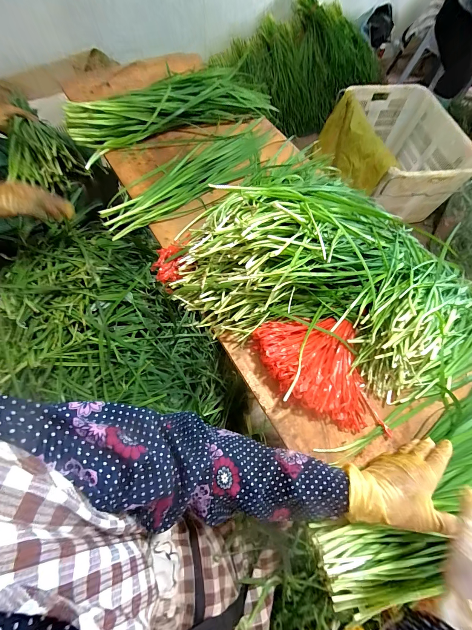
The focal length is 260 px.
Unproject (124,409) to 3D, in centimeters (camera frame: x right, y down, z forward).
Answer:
(-11.5, 9.7, 26.5)

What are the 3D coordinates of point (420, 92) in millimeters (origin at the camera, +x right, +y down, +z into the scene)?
(1028, -1238, 1423)

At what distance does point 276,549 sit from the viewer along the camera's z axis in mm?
456

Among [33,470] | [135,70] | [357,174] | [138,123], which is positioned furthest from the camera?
[357,174]

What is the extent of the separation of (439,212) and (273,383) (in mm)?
1613

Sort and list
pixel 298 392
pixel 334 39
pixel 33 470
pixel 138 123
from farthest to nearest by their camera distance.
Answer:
pixel 334 39, pixel 138 123, pixel 298 392, pixel 33 470

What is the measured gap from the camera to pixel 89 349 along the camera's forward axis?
621mm

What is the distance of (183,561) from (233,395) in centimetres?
51.7

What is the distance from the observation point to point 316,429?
41.4 cm

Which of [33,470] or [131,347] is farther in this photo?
[131,347]

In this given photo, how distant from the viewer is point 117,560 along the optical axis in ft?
0.68

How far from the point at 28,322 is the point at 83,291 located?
0.441ft

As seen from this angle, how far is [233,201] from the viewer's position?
1.531 feet

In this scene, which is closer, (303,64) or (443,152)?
(443,152)

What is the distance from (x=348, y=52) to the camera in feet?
5.86

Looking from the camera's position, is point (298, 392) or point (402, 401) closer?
point (298, 392)

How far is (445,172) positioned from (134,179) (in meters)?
1.30

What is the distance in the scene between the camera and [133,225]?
1.772 feet

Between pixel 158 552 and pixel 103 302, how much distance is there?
0.51 meters

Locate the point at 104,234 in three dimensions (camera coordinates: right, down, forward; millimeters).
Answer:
(-397, -241, 771)

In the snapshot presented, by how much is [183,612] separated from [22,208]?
2.394ft

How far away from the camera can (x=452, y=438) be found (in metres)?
0.38

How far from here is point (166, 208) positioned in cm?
56.7
